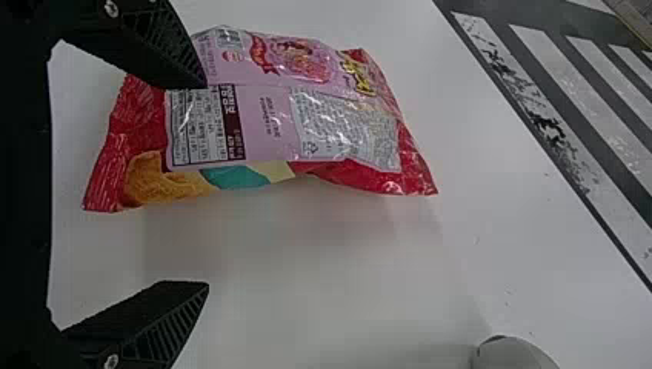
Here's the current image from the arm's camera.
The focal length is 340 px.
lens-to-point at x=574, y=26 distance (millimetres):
3682
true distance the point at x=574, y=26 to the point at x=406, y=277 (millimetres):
4680
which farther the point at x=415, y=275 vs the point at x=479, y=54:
point at x=479, y=54
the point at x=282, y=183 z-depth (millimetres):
276
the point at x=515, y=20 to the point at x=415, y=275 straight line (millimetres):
3593
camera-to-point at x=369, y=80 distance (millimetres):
292
